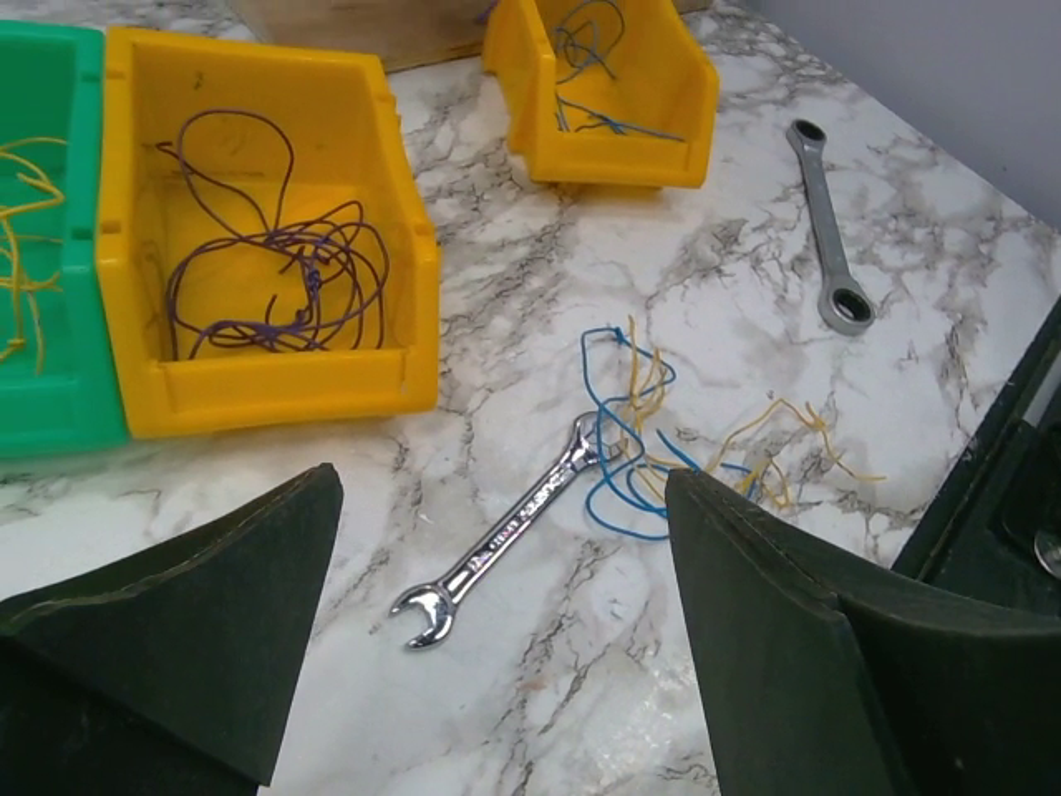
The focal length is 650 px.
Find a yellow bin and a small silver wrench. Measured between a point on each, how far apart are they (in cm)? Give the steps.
Yellow bin: at (329, 100), depth ≈ 32.9 cm
Small silver wrench: at (846, 307), depth ≈ 44.6 cm
Difference in the image plane ≈ 33.2 cm
Depth difference = 44.6 - 32.9 = 11.7 cm
Distance = √(difference in the image plane² + depth difference²) = √(33.2² + 11.7²) = 35.2 cm
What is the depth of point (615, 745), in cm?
25.9
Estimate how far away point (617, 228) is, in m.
0.427
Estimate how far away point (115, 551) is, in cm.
24.8
